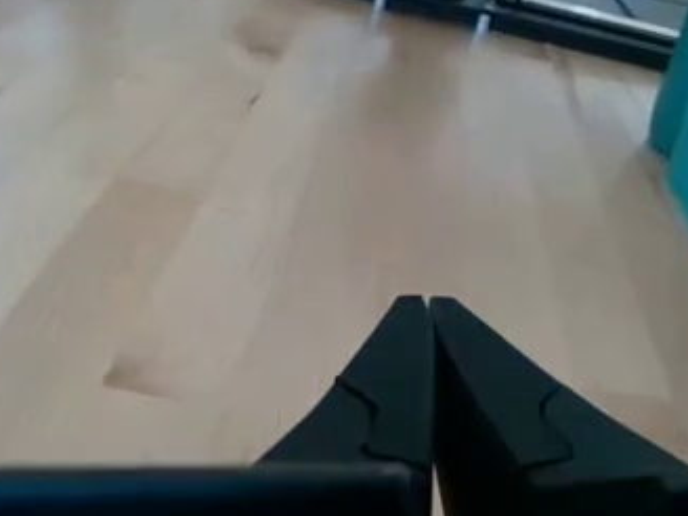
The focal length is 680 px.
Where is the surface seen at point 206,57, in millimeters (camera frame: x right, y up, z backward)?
(-100, 146, -492)

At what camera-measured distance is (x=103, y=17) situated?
515 mm

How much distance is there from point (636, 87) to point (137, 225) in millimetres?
504

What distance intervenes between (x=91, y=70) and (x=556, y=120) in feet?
1.129

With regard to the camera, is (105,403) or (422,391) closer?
(422,391)

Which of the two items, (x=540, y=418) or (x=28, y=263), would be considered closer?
(x=540, y=418)

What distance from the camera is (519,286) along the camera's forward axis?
0.348 meters

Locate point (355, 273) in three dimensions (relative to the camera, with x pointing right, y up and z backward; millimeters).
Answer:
(6, -7, -330)

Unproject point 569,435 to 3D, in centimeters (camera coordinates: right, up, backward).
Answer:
(2.1, -1.7, -6.5)

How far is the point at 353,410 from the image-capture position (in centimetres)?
7.0

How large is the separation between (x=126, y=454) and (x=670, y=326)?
0.872ft

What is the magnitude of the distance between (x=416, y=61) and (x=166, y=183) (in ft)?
0.960

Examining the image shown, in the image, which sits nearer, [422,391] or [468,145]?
[422,391]

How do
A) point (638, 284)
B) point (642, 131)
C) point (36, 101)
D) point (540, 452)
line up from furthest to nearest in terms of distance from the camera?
point (642, 131)
point (36, 101)
point (638, 284)
point (540, 452)

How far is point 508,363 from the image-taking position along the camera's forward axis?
8.1 centimetres

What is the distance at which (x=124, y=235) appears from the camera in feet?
1.050

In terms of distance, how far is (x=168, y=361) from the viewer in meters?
0.267

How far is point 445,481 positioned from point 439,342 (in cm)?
1.8

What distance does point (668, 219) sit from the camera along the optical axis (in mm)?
437

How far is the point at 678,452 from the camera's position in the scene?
27.9 cm

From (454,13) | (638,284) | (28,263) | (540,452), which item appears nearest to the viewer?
(540,452)

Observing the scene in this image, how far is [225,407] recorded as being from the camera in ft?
0.838

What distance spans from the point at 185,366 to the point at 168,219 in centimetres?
9.6
